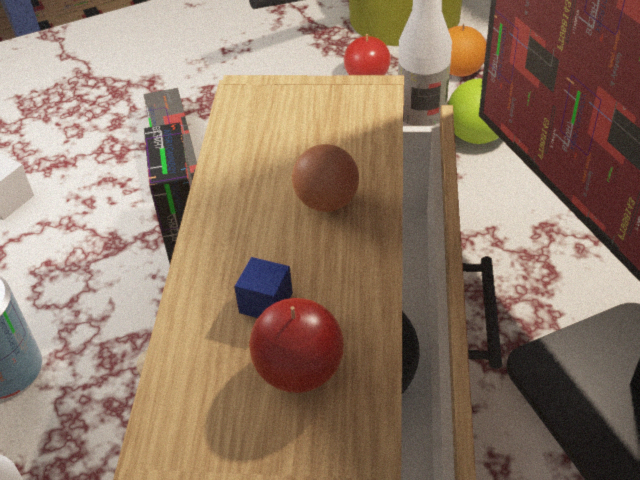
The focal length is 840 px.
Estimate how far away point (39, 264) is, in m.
0.932
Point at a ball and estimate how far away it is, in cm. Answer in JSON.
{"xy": [325, 177], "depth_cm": 67.8}
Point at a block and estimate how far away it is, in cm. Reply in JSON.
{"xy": [262, 286], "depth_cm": 62.0}
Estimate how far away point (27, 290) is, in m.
0.905
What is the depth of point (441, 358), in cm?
66.0
